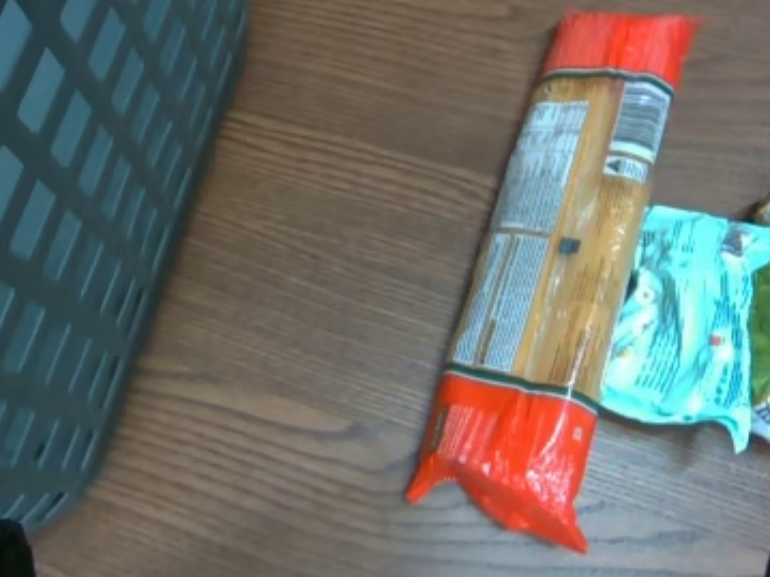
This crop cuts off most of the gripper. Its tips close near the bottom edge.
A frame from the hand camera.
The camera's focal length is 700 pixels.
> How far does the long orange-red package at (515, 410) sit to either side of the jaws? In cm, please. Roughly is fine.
right: 6 centimeters
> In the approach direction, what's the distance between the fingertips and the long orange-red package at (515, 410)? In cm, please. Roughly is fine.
roughly 20 centimeters
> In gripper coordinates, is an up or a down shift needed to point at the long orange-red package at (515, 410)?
down
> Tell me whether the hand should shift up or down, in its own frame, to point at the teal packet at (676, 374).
down
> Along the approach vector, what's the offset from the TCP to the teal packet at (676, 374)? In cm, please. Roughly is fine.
roughly 22 centimeters
